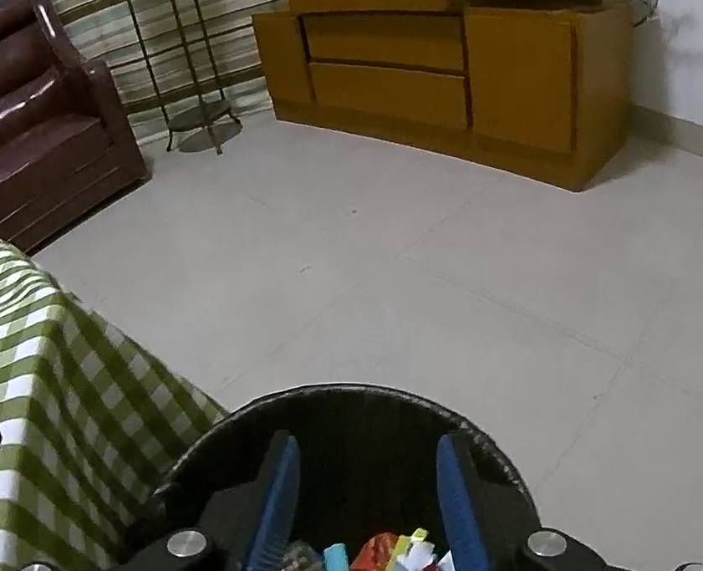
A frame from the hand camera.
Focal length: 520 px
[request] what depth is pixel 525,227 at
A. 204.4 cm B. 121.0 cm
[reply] B
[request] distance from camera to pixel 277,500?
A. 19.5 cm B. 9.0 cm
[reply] B
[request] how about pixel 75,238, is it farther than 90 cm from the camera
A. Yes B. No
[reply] A
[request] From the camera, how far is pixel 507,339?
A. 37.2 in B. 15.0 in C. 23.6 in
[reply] A
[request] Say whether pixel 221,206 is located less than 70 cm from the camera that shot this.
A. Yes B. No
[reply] B
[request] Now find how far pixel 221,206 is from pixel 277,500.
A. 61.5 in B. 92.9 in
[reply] A
